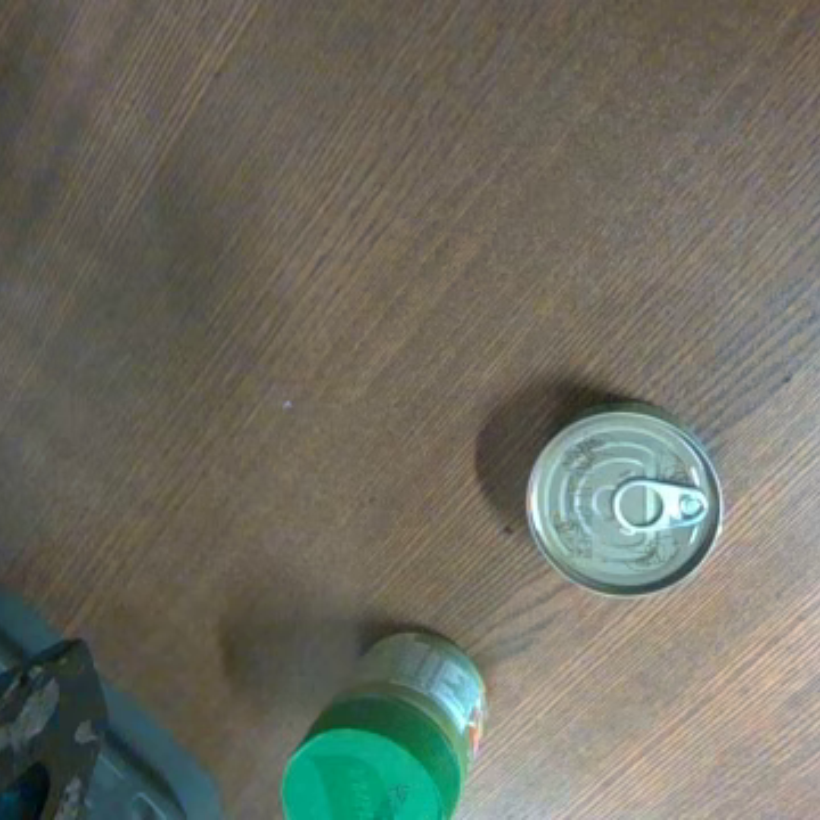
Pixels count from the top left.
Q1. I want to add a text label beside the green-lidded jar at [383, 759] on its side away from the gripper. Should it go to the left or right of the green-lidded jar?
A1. left

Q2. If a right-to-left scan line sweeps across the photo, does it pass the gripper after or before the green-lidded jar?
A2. before

